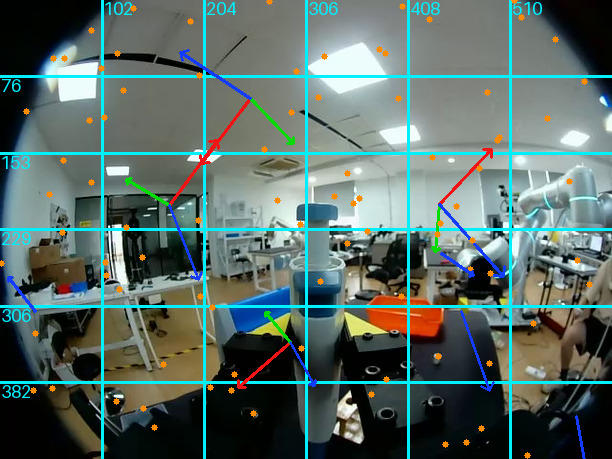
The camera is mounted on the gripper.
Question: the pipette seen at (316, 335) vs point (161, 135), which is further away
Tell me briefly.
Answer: Looks like point (161, 135).

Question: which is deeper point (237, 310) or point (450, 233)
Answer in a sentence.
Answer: Point (450, 233) is further away.

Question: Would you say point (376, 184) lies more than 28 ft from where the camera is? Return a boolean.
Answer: False

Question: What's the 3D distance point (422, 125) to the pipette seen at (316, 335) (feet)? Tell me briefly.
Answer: Just about 11.0 ft.

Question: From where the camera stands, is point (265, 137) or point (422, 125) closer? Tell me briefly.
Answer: Should be point (422, 125).

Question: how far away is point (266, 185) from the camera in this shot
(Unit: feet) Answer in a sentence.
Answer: I'd estimate 18.4 ft.

